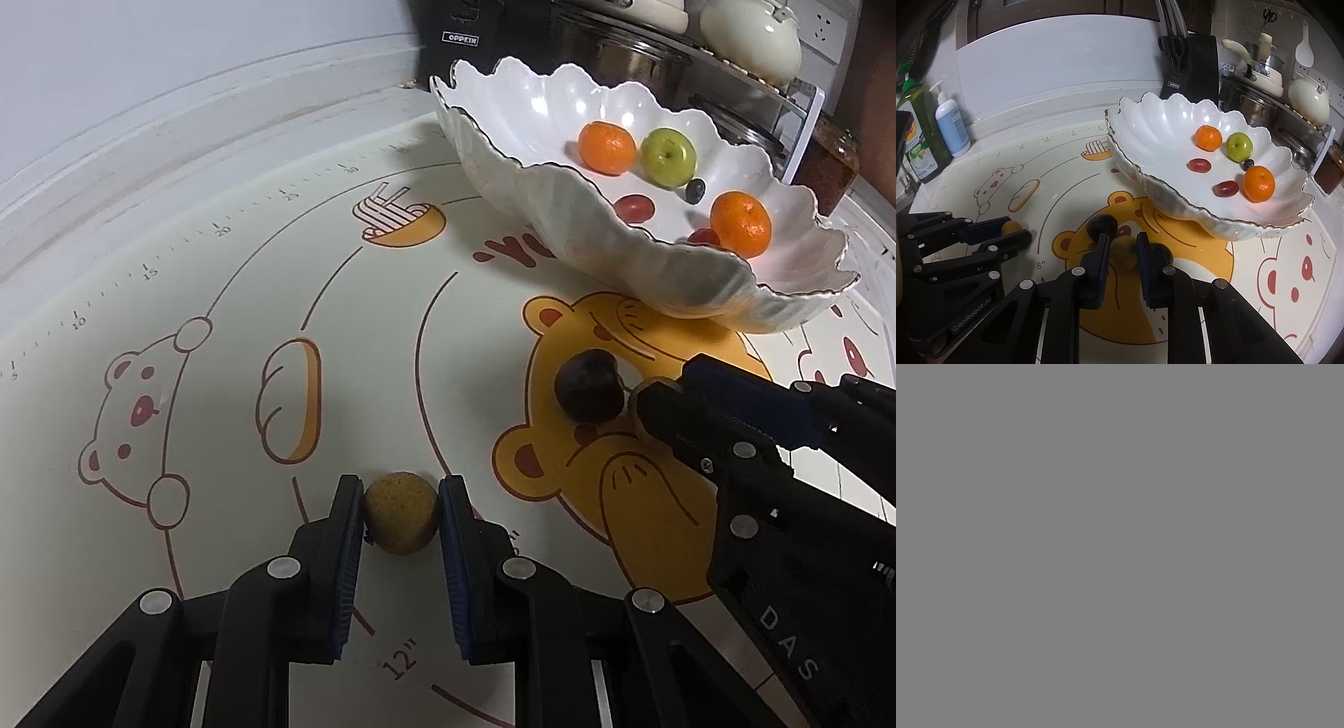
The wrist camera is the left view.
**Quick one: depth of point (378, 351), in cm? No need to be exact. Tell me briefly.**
The estimated depth of point (378, 351) from the camera is 17 cm.

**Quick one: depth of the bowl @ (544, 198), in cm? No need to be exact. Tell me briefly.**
The estimated depth of the bowl @ (544, 198) from the camera is 15 cm.

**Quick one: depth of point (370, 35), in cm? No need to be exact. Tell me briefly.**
The estimated depth of point (370, 35) from the camera is 35 cm.

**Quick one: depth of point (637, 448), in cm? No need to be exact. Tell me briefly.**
The estimated depth of point (637, 448) from the camera is 16 cm.

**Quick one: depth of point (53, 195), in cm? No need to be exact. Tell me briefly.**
The estimated depth of point (53, 195) from the camera is 19 cm.

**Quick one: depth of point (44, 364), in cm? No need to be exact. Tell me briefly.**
The estimated depth of point (44, 364) from the camera is 14 cm.

